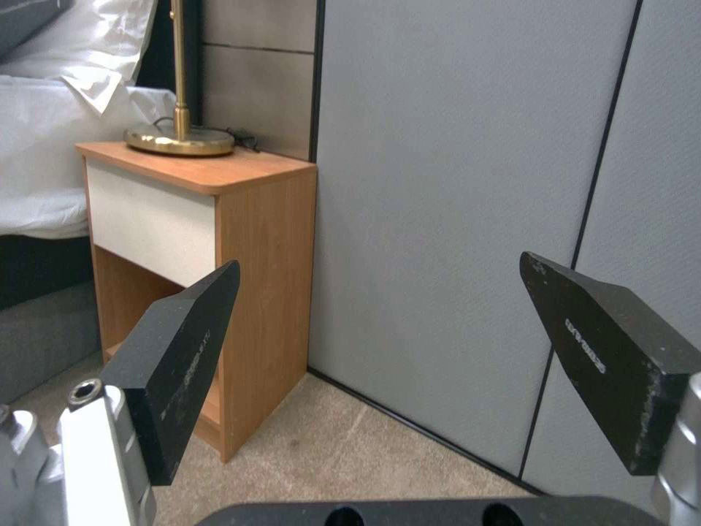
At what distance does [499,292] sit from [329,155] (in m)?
0.431

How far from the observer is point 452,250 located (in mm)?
735

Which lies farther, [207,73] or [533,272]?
[207,73]

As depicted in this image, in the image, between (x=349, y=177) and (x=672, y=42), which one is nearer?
(x=672, y=42)

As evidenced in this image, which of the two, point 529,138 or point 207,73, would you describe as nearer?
point 529,138

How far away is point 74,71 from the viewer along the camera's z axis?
30.03 inches

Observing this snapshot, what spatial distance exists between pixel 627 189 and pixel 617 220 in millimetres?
40

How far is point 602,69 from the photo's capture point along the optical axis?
0.569 metres

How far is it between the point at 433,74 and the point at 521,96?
163mm

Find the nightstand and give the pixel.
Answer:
(212, 241)

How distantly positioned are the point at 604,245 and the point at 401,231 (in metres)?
0.372

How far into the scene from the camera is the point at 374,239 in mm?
811

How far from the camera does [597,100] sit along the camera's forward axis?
0.580 meters

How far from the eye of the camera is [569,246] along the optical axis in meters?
0.638

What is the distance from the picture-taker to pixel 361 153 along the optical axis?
2.577 ft

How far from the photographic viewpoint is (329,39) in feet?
2.525

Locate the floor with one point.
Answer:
(344, 446)

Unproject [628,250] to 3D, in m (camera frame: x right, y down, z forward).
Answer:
(0.468, -0.015, 0.599)

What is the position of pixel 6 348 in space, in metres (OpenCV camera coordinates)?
(-0.776, 0.145, 0.791)
